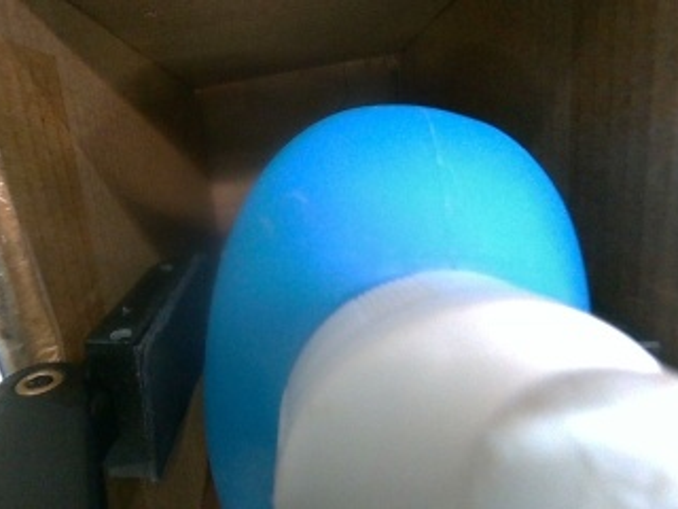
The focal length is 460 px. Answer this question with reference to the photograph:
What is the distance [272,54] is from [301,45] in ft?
0.04

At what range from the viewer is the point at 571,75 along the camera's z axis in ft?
0.33

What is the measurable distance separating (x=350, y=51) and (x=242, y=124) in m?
0.06

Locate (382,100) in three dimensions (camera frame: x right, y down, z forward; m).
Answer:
(0.019, -0.070, 0.213)

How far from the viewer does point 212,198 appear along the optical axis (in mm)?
210

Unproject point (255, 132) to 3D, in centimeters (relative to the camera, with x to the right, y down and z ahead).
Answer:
(-3.9, -5.6, 21.0)

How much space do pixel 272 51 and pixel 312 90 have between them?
1.70 inches

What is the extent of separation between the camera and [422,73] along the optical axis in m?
0.18

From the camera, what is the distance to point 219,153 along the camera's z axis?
0.687ft

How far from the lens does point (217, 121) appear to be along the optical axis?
20.7cm

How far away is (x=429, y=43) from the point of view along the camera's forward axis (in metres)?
0.17

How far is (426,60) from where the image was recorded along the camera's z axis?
0.17 m

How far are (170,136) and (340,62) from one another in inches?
3.45

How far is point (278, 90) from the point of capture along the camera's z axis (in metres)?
0.21

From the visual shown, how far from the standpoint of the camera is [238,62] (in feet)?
0.56

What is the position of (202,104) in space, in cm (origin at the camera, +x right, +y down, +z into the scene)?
(-6.2, -6.7, 20.3)
